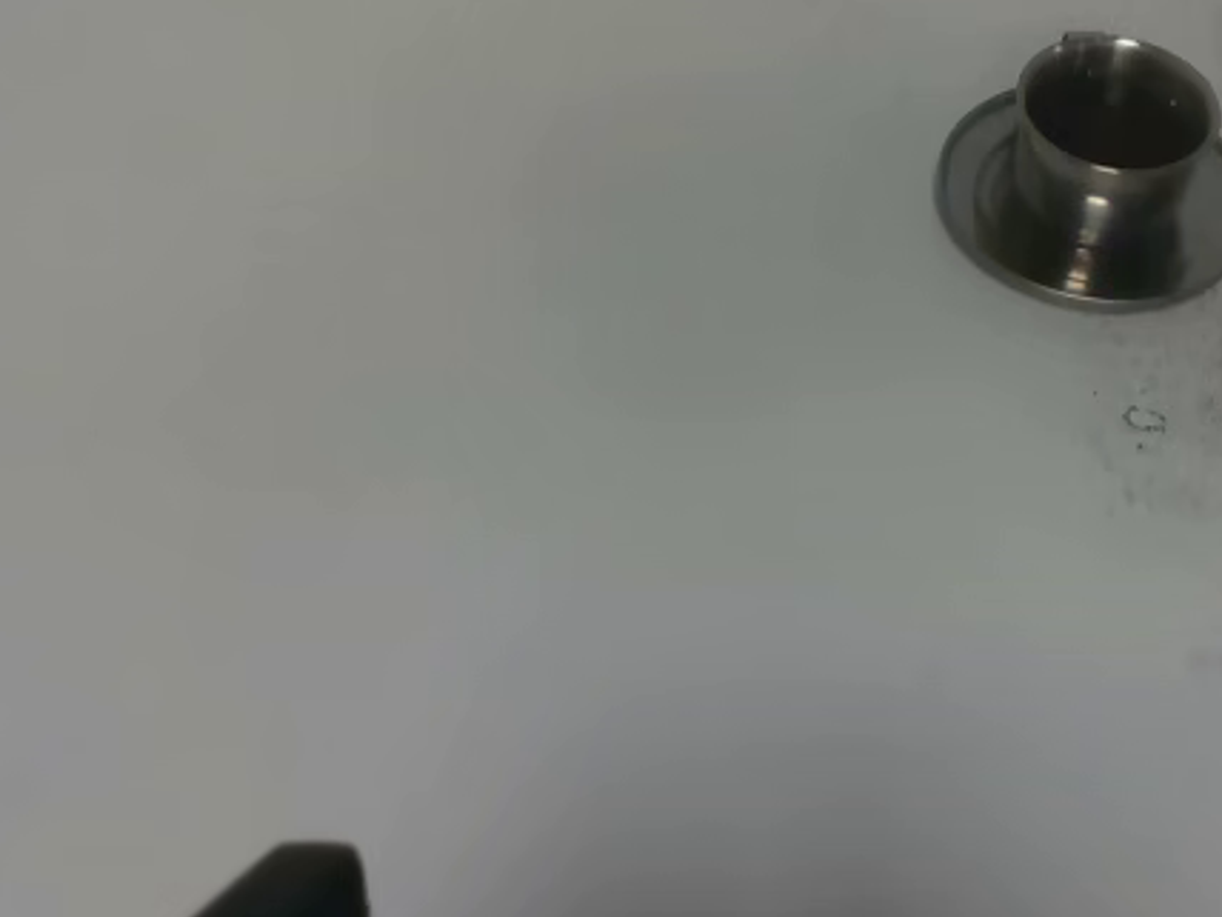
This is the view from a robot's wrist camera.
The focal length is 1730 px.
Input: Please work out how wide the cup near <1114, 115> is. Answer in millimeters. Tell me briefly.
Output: Best guess: 55 mm.
